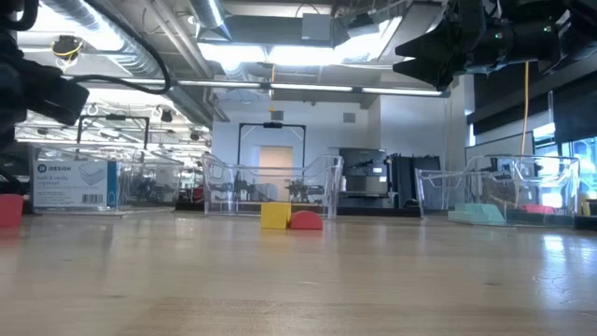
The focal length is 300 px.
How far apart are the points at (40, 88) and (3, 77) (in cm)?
7.8
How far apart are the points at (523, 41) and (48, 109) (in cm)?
58.9
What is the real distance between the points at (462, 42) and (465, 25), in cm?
1.9
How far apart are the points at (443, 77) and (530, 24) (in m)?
0.14
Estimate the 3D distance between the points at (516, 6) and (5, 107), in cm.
59.7
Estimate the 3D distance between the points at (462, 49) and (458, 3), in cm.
5.7
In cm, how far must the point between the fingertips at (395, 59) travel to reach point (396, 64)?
2.6
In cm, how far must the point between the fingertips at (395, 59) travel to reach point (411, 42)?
4.2
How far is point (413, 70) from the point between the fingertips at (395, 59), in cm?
4.3
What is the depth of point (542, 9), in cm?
42.3
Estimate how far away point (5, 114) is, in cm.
24.8
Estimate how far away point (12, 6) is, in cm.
25.7
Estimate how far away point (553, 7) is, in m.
0.42
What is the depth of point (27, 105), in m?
0.32
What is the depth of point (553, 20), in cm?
42.7
